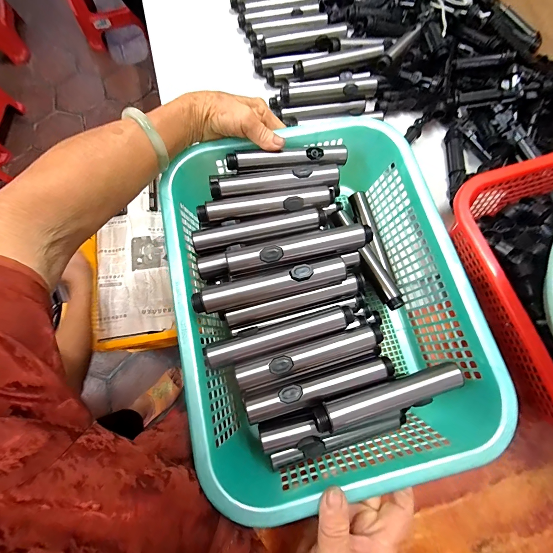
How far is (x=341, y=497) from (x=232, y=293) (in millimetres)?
194

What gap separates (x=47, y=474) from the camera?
0.156m

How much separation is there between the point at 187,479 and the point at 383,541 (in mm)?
163

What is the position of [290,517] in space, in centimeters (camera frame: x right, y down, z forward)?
(1.2, 20.3, 23.3)

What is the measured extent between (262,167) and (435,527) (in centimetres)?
46.7

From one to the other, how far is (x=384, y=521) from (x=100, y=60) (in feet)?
6.699

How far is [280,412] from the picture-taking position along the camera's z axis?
0.264 m

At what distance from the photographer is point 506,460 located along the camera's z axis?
1.121 feet

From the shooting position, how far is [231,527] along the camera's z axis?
256 mm

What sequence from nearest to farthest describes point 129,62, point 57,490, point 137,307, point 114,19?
1. point 57,490
2. point 137,307
3. point 114,19
4. point 129,62

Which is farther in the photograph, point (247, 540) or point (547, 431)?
point (547, 431)

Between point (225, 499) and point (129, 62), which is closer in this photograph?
point (225, 499)

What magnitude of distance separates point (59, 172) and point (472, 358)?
42.1 cm

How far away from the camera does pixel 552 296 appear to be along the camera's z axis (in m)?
0.253

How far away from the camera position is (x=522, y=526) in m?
0.319

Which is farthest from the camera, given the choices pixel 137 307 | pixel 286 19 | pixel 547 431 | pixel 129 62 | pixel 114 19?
pixel 129 62

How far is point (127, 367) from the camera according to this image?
1.002 metres

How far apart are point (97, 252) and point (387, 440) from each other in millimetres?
948

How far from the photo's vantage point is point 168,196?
0.314 metres

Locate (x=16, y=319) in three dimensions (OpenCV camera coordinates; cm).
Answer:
(-17.3, 2.9, 18.4)

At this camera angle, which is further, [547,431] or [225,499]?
[547,431]

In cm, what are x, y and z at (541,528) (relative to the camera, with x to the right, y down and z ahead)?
(30.6, 29.0, 31.9)

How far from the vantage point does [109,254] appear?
88.8cm
